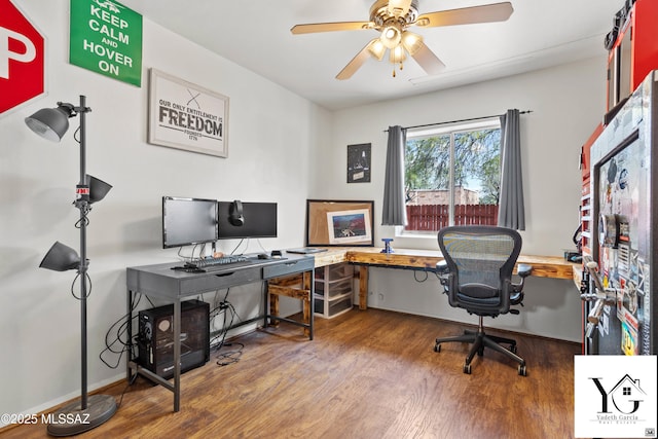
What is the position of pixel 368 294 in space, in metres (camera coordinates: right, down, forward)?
(0.51, 0.97, 4.22)

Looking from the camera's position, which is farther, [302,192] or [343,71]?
[302,192]

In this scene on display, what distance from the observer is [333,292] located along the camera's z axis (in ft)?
12.7

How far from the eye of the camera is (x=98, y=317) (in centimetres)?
219

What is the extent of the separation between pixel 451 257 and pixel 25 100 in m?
2.97

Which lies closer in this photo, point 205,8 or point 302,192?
point 205,8

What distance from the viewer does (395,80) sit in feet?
11.5

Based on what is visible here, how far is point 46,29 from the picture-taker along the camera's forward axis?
6.37 feet

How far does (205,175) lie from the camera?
2873mm

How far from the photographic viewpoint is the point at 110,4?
219 centimetres

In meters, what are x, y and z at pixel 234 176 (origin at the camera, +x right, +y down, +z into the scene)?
(-0.91, -0.42, 3.15)

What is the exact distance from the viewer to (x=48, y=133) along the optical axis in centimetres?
165

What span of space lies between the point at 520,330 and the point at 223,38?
12.8 feet

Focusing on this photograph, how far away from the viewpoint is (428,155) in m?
4.03

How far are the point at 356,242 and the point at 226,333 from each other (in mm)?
1856

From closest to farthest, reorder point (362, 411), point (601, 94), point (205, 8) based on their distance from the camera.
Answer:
point (362, 411) < point (205, 8) < point (601, 94)

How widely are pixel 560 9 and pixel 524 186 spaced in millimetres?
1584

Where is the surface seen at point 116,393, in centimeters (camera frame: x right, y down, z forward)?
(-140, 114, 216)

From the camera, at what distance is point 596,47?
2.83 m

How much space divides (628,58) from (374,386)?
2180 mm

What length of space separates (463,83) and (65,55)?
11.5ft

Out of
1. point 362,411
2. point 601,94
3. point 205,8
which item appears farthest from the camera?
point 601,94

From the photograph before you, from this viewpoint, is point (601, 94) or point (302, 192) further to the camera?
point (302, 192)
